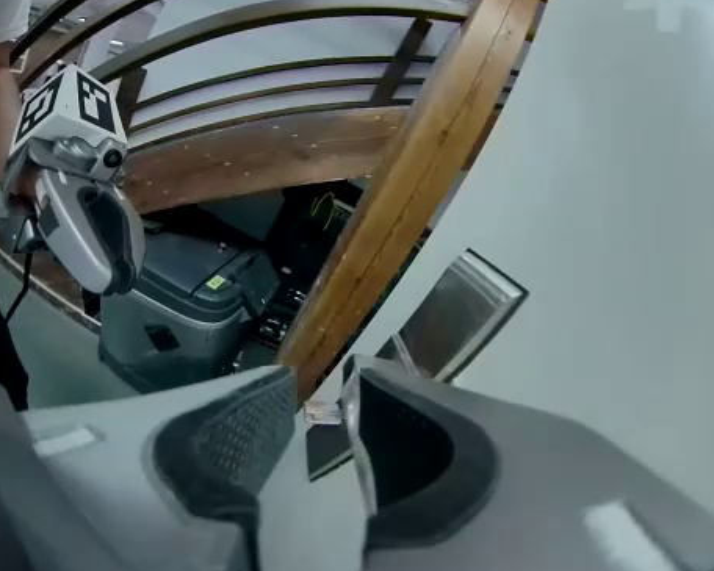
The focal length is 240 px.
distance from camera to point <177, 155> (meters)? No need to be exact.
0.50 meters
Not the pixel distance, the real one: how far is point <323, 457> from point <484, 227> (meters)? No need to be exact.
0.30 meters
Which is at a greater distance from the camera, point <323, 457> or point <257, 208>?
Point <257, 208>
